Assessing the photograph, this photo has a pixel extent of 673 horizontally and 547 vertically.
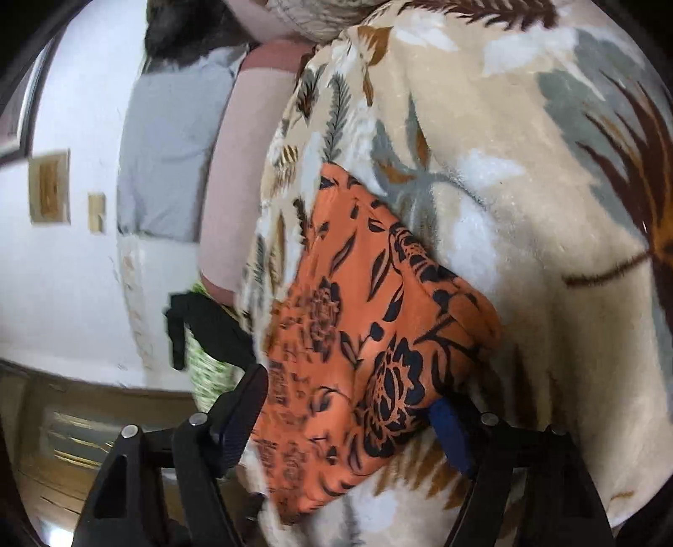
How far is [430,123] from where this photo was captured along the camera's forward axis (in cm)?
12.8

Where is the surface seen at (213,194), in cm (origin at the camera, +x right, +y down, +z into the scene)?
(-35.2, -27.9, 61.4)

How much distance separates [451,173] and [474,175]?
17 millimetres

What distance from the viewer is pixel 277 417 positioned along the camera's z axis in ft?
1.054

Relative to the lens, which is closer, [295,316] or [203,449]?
[203,449]

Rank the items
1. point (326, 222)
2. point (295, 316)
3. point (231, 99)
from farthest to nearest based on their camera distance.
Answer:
point (231, 99), point (295, 316), point (326, 222)

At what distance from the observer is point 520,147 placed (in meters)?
0.083

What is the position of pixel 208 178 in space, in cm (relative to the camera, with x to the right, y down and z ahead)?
(-39.0, -34.5, 63.4)

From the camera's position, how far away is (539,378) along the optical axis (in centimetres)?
7.8

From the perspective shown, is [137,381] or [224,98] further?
[137,381]

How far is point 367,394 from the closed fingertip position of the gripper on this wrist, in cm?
3.1

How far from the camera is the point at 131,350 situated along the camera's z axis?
1082mm

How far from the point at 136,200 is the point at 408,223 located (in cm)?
90.0

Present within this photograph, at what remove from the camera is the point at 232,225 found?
0.631 m

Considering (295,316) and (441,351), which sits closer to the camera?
(441,351)

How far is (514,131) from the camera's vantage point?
84 millimetres

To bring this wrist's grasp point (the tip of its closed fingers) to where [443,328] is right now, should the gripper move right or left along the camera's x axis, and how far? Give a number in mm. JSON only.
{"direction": "right", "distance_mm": 41}

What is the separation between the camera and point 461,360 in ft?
0.304

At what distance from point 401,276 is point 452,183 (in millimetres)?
63

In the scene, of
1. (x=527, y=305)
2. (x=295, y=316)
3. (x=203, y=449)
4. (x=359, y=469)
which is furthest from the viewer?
(x=295, y=316)

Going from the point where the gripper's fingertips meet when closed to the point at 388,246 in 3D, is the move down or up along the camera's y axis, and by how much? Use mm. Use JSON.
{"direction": "up", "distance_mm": 65}

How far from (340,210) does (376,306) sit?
0.099 meters

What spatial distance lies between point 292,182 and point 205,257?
0.439m

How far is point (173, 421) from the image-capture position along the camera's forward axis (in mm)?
1107

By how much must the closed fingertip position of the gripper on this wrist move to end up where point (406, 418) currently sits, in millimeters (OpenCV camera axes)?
(30, 21, -20)

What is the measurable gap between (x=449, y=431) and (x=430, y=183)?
0.138m

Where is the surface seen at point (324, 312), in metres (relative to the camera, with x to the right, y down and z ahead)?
(-0.013, 0.014, 0.212)
